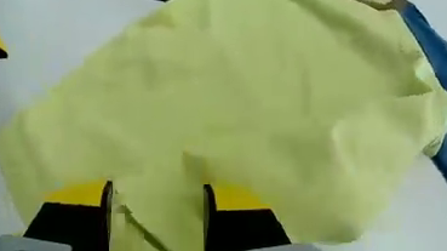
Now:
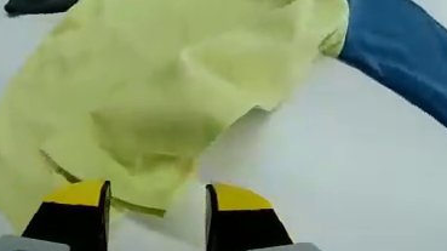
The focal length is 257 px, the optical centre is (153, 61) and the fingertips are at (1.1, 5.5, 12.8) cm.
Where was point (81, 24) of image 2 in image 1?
[178, 24]
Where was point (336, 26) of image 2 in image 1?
[443, 128]
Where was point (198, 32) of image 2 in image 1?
[321, 88]
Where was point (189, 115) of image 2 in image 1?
[324, 215]
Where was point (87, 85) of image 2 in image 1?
[182, 111]
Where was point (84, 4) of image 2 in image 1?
[185, 0]
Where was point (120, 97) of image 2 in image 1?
[225, 144]
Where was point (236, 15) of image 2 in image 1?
[363, 83]
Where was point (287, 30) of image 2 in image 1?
[417, 127]
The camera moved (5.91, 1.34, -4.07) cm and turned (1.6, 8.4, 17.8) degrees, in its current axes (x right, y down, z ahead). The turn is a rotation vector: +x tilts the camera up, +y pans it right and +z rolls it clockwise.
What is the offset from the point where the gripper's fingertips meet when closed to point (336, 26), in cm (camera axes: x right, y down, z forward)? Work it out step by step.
Same point in image 1: (443, 128)
Lens distortion: too large to triangulate
Depth ≈ 15.7 cm
Right of the camera ≈ 13.8 cm
Down from the camera ≈ -2.7 cm
From the fingertips = (right, down, depth) - fingertips = (13.8, -2.7, 15.7) - (1.1, 5.5, 12.8) = (12.7, -8.2, 2.9) cm
Between the fingers? no
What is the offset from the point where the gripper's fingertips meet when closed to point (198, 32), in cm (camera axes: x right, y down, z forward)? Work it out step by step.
Same point in image 1: (321, 88)
Lens distortion: too large to triangulate
Depth ≈ 20.2 cm
Right of the camera = (x - centre x) × depth / focal length = (198 - 153) × 20.2 / 257 = 3.5 cm
Down from the camera = (y - centre y) × depth / focal length = (32 - 61) × 20.2 / 257 = -2.3 cm
From the fingertips = (right, down, depth) - fingertips = (3.5, -2.3, 20.2) - (1.1, 5.5, 12.8) = (2.4, -7.8, 7.4) cm
Between the fingers? no
